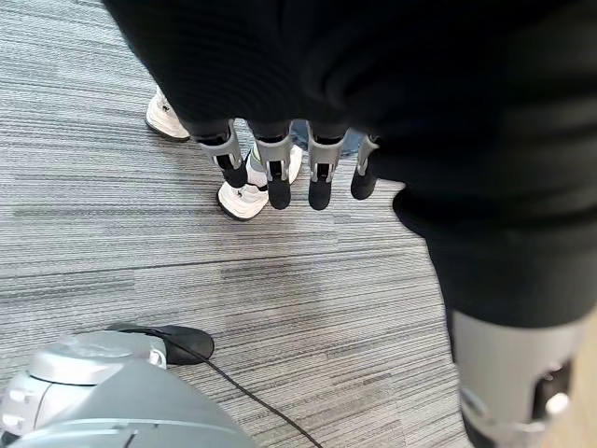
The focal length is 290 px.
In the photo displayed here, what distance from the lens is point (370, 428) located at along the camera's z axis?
0.659 m

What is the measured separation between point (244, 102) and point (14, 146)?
628 millimetres

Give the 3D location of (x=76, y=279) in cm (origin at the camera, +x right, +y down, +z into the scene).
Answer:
(-37.6, 6.2, 48.7)

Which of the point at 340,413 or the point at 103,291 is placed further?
the point at 340,413

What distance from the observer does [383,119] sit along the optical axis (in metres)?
0.060

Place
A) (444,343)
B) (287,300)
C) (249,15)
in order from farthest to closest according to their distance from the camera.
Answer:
(444,343), (287,300), (249,15)

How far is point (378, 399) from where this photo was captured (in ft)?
2.237

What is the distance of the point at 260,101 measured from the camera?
0.079 metres

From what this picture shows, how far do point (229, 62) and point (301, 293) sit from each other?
59.5cm

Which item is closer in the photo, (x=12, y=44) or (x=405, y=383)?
(x=12, y=44)

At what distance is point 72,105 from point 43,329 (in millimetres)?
393

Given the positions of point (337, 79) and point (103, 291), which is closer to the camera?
point (337, 79)

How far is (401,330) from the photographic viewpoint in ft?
2.469

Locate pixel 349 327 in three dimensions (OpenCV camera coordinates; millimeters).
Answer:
(112, 201, 681)

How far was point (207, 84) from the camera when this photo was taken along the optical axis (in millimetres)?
77

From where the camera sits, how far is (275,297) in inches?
24.23

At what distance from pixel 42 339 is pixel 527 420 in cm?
61.4

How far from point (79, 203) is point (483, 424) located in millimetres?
623

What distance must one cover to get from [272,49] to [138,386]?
243 millimetres

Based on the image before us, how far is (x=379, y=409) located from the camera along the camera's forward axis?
26.70 inches

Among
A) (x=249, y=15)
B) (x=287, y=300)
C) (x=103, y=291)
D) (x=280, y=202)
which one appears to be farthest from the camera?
(x=287, y=300)

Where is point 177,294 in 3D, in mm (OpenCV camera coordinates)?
(-230, 97, 540)

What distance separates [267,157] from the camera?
16.8 centimetres
